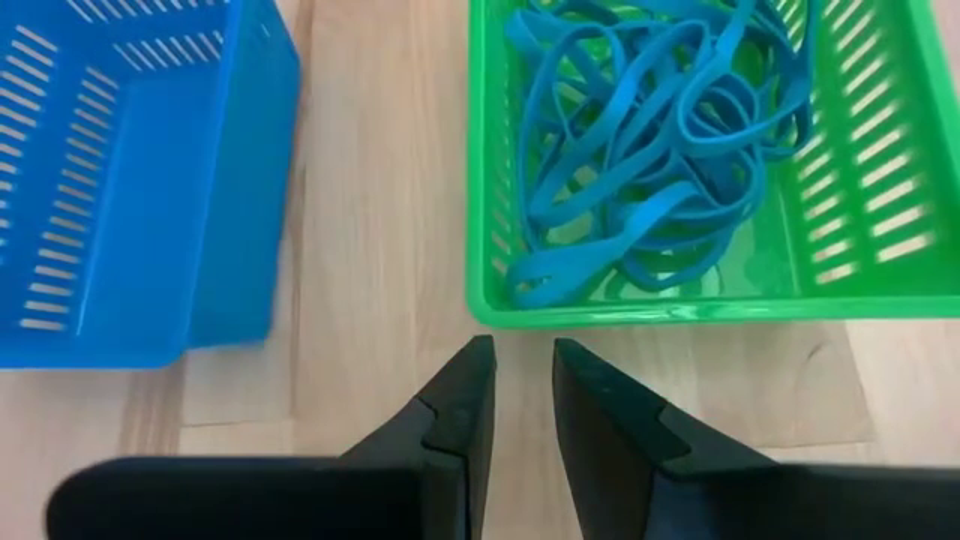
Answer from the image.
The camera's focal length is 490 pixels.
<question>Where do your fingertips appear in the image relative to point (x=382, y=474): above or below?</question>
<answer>above</answer>
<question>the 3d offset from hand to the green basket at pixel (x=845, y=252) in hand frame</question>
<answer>9.3 centimeters to the right / 1.2 centimeters up / 3.6 centimeters forward</answer>
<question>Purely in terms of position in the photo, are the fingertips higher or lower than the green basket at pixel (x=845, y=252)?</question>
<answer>lower</answer>
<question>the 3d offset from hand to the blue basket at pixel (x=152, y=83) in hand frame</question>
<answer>16.4 centimeters to the left / 5.9 centimeters up / 14.5 centimeters forward</answer>
